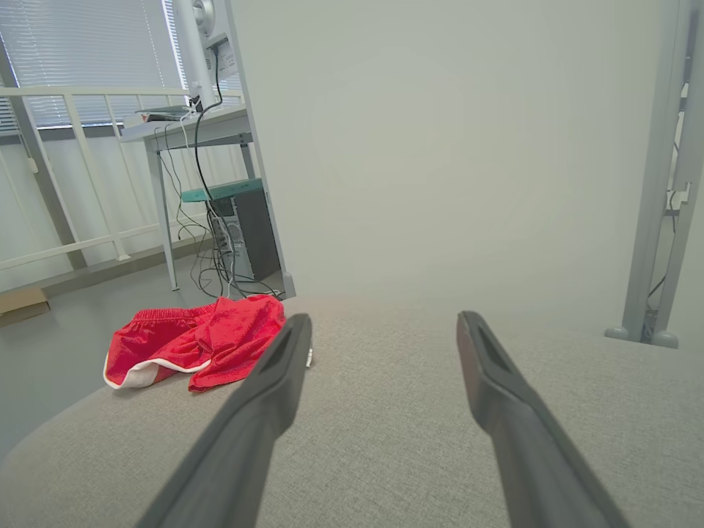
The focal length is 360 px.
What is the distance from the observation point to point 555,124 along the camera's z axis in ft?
1.97

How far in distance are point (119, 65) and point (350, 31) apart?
2404 mm

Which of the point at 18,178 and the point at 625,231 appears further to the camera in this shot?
the point at 18,178

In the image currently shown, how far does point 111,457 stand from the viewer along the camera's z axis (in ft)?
1.06

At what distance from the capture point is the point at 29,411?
111.7cm

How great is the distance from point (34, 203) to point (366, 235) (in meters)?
2.24

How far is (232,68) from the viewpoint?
138.4cm

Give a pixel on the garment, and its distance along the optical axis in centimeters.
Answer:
[204,341], 43.9 centimeters

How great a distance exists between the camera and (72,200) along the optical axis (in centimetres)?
232.5

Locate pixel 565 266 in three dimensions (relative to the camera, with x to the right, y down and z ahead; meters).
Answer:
(0.400, 0.004, 0.650)

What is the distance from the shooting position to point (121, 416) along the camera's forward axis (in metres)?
0.38

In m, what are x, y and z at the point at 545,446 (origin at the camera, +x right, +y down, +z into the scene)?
(0.034, 0.032, 0.059)

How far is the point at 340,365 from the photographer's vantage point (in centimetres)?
38.7

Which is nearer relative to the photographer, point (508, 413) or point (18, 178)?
point (508, 413)

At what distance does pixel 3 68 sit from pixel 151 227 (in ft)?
3.60

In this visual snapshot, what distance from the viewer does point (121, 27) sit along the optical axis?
249.2 cm

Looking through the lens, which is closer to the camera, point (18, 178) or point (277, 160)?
point (277, 160)

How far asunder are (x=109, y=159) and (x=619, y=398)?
2917mm
